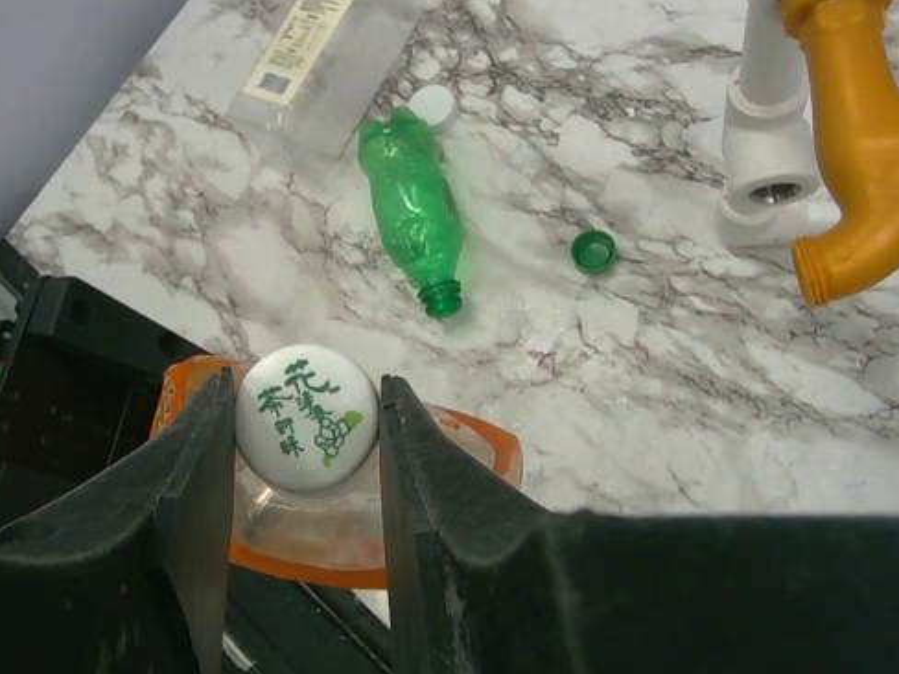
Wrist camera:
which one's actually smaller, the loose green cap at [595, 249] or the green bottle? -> the loose green cap
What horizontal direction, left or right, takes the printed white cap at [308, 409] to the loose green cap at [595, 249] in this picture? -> right
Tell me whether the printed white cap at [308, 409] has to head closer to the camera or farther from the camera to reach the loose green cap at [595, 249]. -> farther
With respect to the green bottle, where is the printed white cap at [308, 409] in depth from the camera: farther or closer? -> closer
